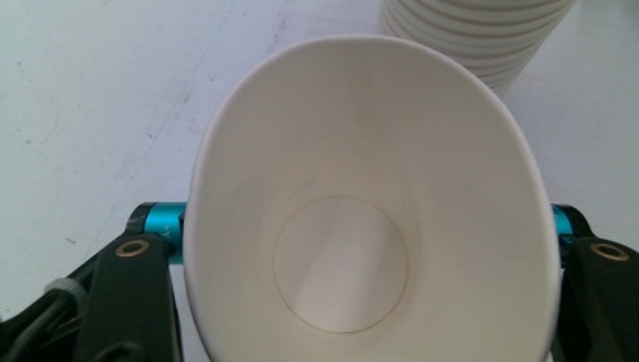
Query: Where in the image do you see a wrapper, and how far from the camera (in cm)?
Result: I can't spot any wrapper.
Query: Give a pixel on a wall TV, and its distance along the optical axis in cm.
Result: The camera can't see the wall TV from here.
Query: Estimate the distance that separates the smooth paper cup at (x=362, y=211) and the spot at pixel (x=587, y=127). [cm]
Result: 13.0 centimeters
